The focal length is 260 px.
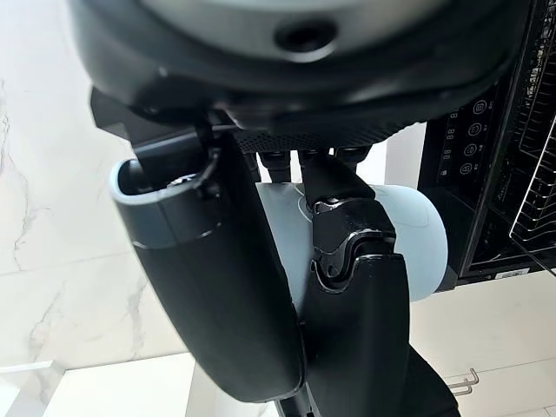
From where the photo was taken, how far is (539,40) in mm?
271

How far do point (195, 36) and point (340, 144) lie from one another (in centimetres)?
5.1

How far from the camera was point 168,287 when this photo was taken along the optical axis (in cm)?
7.0

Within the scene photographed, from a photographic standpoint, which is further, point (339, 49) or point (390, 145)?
point (390, 145)

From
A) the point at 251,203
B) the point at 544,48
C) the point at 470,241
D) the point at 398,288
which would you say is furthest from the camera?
the point at 470,241

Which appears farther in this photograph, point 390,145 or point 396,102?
point 390,145

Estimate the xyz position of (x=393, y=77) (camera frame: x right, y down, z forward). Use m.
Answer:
(0.023, -0.027, 0.050)

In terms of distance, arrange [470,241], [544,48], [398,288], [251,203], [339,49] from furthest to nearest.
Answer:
[470,241] > [544,48] > [398,288] > [251,203] > [339,49]

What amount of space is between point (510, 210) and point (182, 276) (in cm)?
48.7

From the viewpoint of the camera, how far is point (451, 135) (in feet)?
1.01

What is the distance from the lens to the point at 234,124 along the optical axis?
0.06 meters

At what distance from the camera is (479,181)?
0.34 metres

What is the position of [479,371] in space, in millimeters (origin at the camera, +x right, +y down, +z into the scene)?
(517, 392, 663)

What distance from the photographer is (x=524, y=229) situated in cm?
39.9

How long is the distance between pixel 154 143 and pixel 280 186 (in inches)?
2.58

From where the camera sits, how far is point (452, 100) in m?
0.06

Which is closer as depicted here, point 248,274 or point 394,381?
point 248,274

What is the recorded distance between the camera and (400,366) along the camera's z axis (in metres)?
0.10

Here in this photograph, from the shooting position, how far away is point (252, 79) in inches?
1.92

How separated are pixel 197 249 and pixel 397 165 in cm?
29.1

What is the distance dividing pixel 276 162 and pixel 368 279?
6.2cm

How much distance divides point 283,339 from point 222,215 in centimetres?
5.0

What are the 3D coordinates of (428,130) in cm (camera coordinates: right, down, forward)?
(17.3, -9.8, 29.7)
